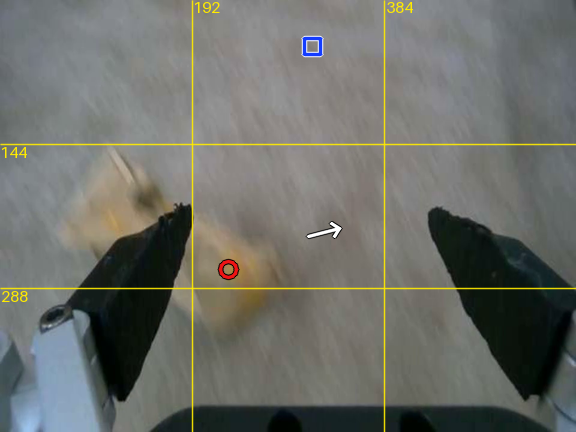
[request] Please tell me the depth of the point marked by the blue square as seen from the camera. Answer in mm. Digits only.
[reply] 487
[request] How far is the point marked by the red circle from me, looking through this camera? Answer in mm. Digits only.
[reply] 282
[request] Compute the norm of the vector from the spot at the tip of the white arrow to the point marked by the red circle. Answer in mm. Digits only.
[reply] 126
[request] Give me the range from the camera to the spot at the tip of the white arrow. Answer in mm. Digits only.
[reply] 325
